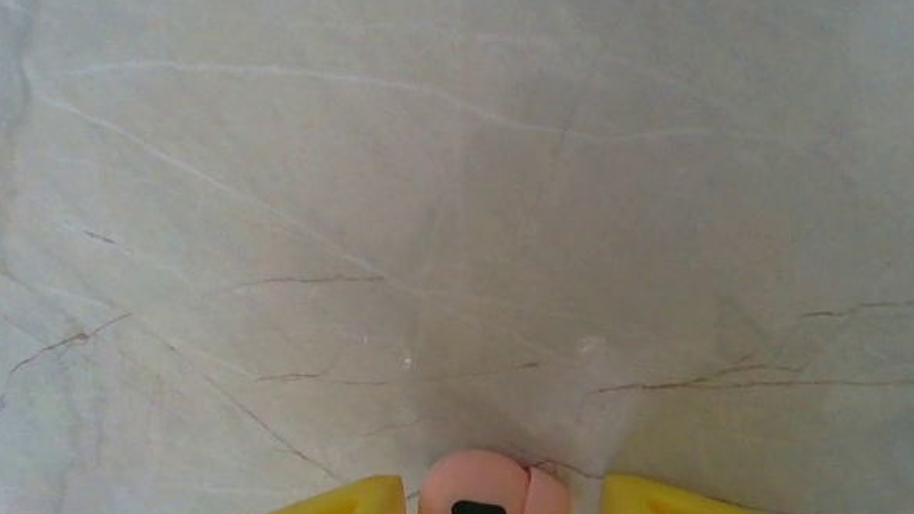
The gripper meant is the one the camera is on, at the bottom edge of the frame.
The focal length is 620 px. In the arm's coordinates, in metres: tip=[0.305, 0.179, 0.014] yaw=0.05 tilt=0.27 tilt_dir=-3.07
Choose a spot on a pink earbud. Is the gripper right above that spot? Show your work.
Pink earbud: at (486, 508)
Spot straight below the gripper: (500, 506)
Error right in the image ≈ -0.002 m
Error up in the image ≈ 0.004 m
Image right, in the arm's axes = (cos(yaw), sin(yaw)) = (cos(0.05), sin(0.05)) = (0.999, 0.050)
Image up, in the arm's axes = (-sin(yaw), cos(yaw)) = (-0.050, 0.999)
Move = error right × image right + error up × image up = -0.002 × (0.999, 0.050) + 0.004 × (-0.050, 0.999) = (-0.002, 0.004) m
Goal = tip + move = (0.305, 0.179) + (-0.002, 0.004) = (0.303, 0.183) m
Length of the move = √((-0.002)² + 0.004²) = 0.004 m
Lined up (within 0.02 m)? 0.004 < 0.02, so yes
